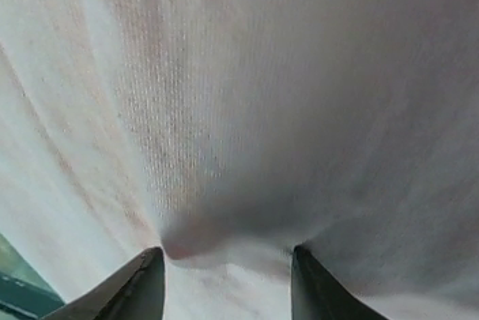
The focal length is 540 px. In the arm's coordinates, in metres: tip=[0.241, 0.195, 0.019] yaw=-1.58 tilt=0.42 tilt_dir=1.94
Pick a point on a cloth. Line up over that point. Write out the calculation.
Cloth: pixel (395, 71)
Spot straight below the gripper: (233, 242)
Error right in the image ≈ 0.028 m
Error up in the image ≈ 0.073 m
Image right, in the arm's axes = (cos(yaw), sin(yaw)) = (cos(-1.58), sin(-1.58)) = (-0.009, -1.000)
Image up, in the arm's axes = (-sin(yaw), cos(yaw)) = (1.000, -0.009)
Move = error right × image right + error up × image up = 0.028 × (-0.009, -1.000) + 0.073 × (1.000, -0.009) = (0.073, -0.029) m
New position = tip + move = (0.241, 0.195) + (0.073, -0.029) = (0.314, 0.166) m
Distance to move = √(0.073² + (-0.029)²) = 0.079 m
Lined up before the move (within 0.02 m)? 0.079 ≥ 0.02, so no
